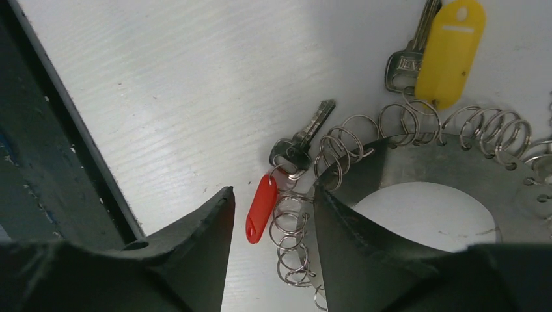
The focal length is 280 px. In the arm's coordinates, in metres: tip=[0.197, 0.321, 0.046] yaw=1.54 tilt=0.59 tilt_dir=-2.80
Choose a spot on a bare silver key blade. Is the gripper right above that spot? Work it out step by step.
Bare silver key blade: at (405, 60)
Spot straight below the gripper: (284, 174)
Error right in the picture ~ 0.061 m
Error up in the picture ~ 0.067 m
Picture right, in the arm's axes = (cos(yaw), sin(yaw)) = (cos(1.54), sin(1.54)) = (0.031, 1.000)
Picture up, in the arm's axes = (-sin(yaw), cos(yaw)) = (-1.000, 0.031)
Move = error right * picture right + error up * picture up = 0.061 * (0.031, 1.000) + 0.067 * (-1.000, 0.031) = (-0.065, 0.063) m
Target = tip + move = (0.197, 0.321) + (-0.065, 0.063) = (0.132, 0.384) m
Length of the move = sqrt((-0.065)**2 + 0.063**2) = 0.091 m
Lined up (within 0.02 m)? 0.091 >= 0.02, so no
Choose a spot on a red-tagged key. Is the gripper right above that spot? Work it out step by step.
Red-tagged key: at (265, 198)
Spot straight below the gripper: (284, 174)
Error right in the picture ~ -0.011 m
Error up in the picture ~ -0.014 m
Picture right, in the arm's axes = (cos(yaw), sin(yaw)) = (cos(1.54), sin(1.54)) = (0.031, 1.000)
Picture up, in the arm's axes = (-sin(yaw), cos(yaw)) = (-1.000, 0.031)
Move = error right * picture right + error up * picture up = -0.011 * (0.031, 1.000) + (-0.014) * (-1.000, 0.031) = (0.014, -0.011) m
Target = tip + move = (0.197, 0.321) + (0.014, -0.011) = (0.211, 0.310) m
Length of the move = sqrt(0.014**2 + (-0.011)**2) = 0.018 m
Lined up (within 0.02 m)? 0.018 < 0.02, so yes
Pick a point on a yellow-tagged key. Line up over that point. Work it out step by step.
Yellow-tagged key: at (459, 23)
Spot straight below the gripper: (284, 174)
Error right in the picture ~ 0.080 m
Error up in the picture ~ 0.083 m
Picture right, in the arm's axes = (cos(yaw), sin(yaw)) = (cos(1.54), sin(1.54)) = (0.031, 1.000)
Picture up, in the arm's axes = (-sin(yaw), cos(yaw)) = (-1.000, 0.031)
Move = error right * picture right + error up * picture up = 0.080 * (0.031, 1.000) + 0.083 * (-1.000, 0.031) = (-0.081, 0.083) m
Target = tip + move = (0.197, 0.321) + (-0.081, 0.083) = (0.116, 0.404) m
Length of the move = sqrt((-0.081)**2 + 0.083**2) = 0.116 m
Lined up already (within 0.02 m)? 0.116 >= 0.02, so no
